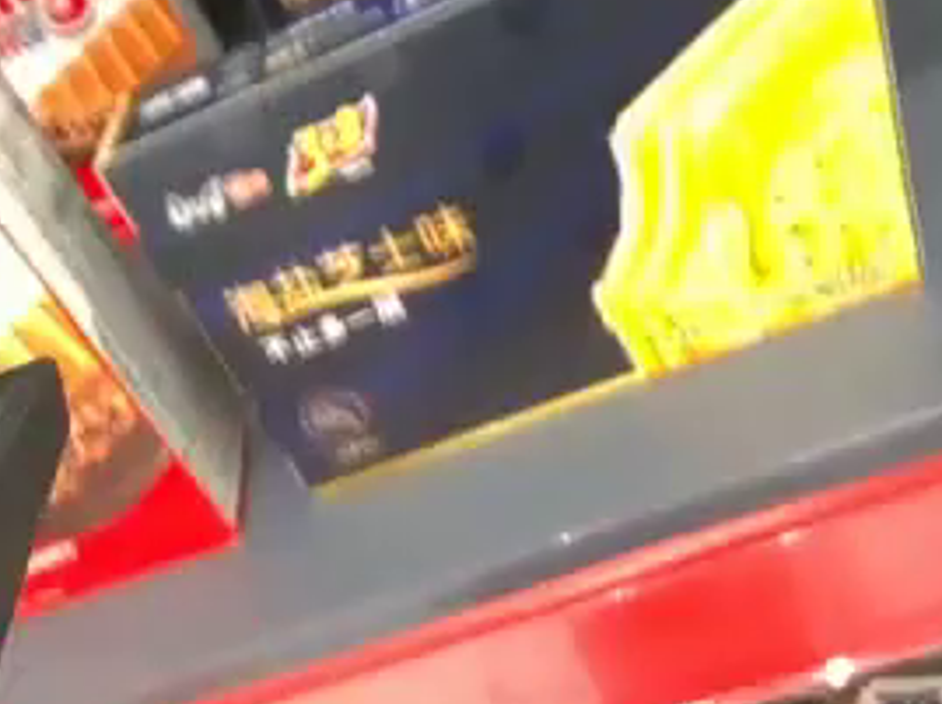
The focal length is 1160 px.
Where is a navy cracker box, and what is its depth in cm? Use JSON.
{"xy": [534, 180], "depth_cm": 23.8}
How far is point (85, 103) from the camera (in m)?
0.410
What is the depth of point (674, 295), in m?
0.260
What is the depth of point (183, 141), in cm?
23.0
